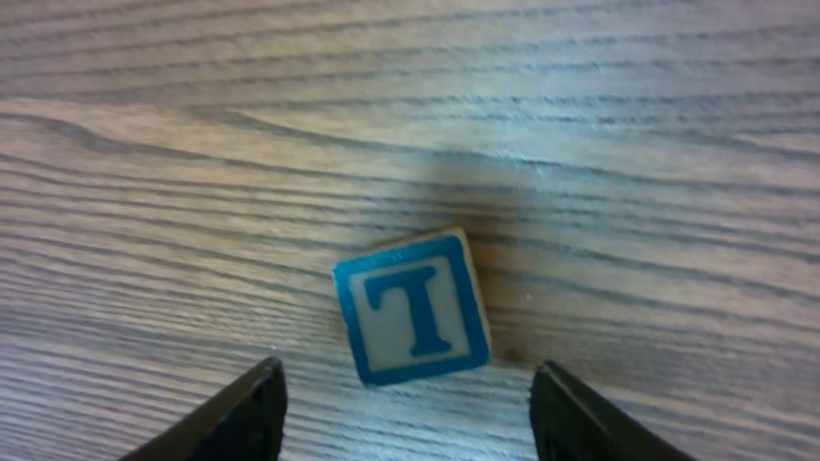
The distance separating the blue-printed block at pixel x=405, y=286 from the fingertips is 2.3 centimeters.
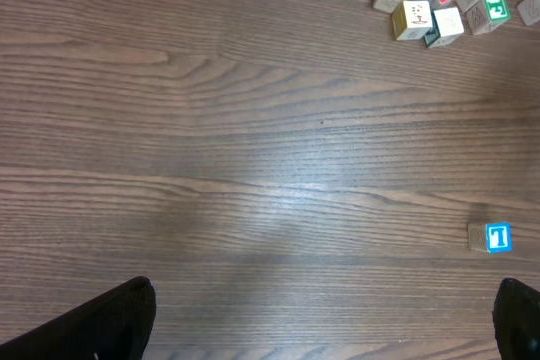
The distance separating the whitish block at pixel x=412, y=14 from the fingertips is 34.0 centimeters.
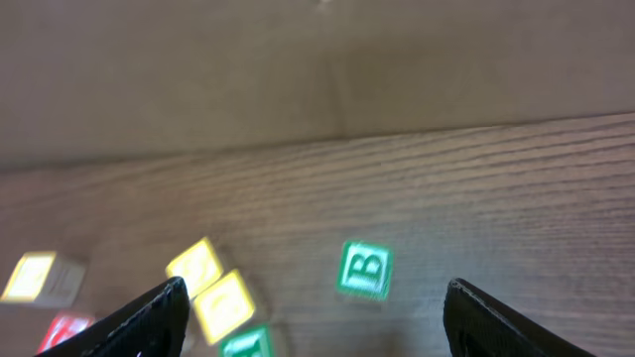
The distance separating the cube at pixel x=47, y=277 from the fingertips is 23.3 centimeters.
